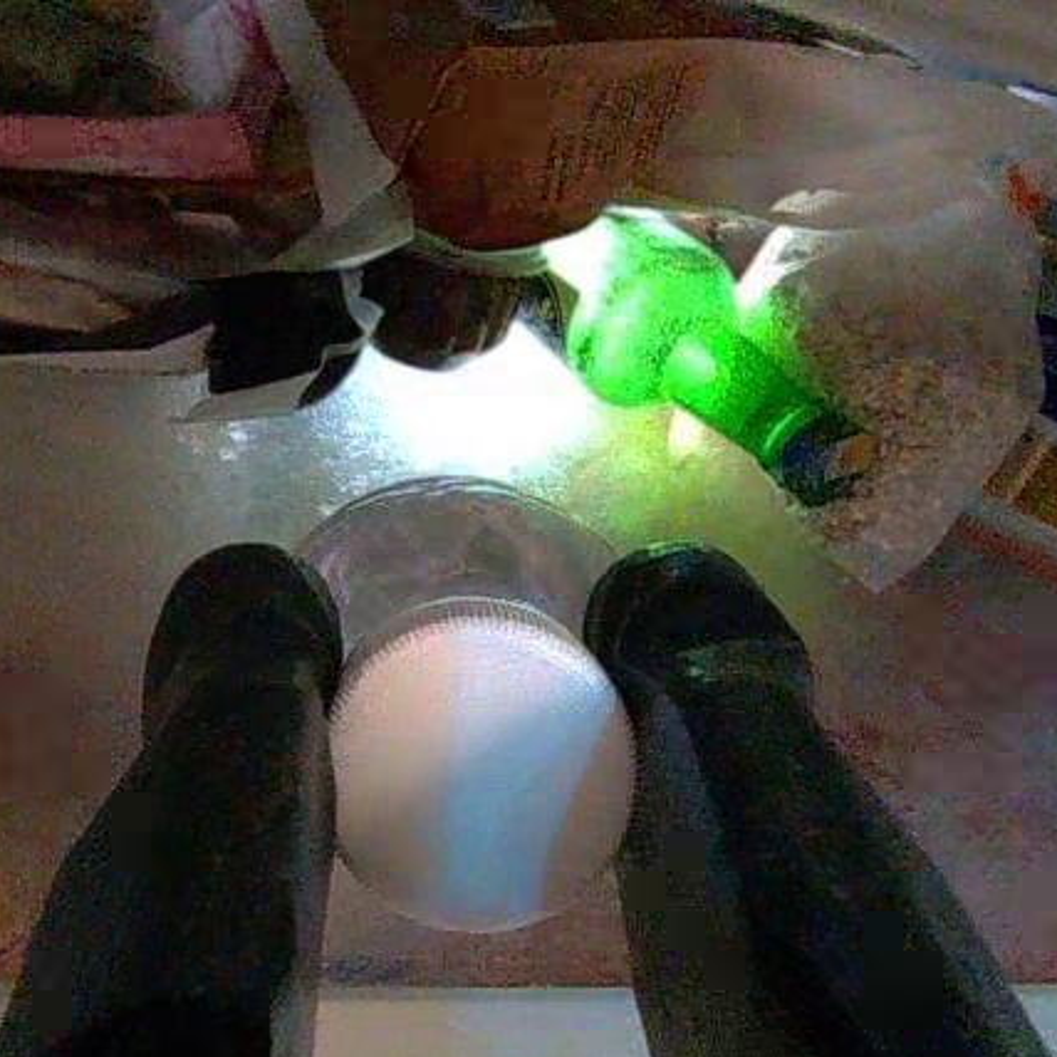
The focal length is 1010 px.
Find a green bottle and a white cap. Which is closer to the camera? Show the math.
Green bottle: at (649, 335), depth ≈ 36.5 cm
White cap: at (483, 756), depth ≈ 8.2 cm
Compare the depths: 8.2 < 36.5
Closer: white cap
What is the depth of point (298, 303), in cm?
29.7
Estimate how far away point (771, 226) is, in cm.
36.2
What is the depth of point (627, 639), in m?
0.088
